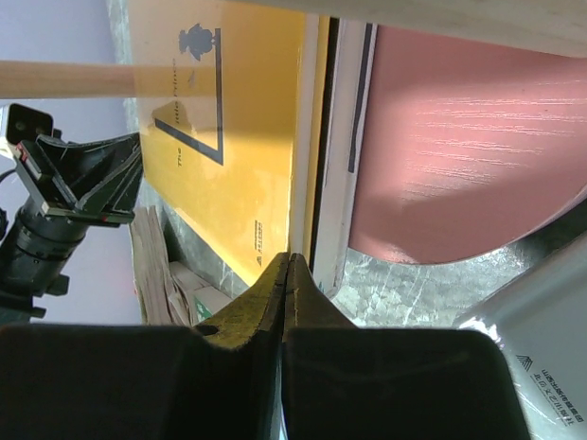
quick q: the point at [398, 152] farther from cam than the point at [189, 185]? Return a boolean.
False
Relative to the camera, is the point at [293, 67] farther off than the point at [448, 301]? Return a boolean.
False
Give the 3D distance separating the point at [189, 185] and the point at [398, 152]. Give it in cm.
It's about 12.9 cm.
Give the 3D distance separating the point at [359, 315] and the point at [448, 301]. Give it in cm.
Somewhere around 6.6 cm.
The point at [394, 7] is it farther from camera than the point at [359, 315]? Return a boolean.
False
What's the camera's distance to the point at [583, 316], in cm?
Somewhere near 9.9 cm.
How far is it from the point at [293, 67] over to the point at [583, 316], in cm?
It comes to 11.2 cm.
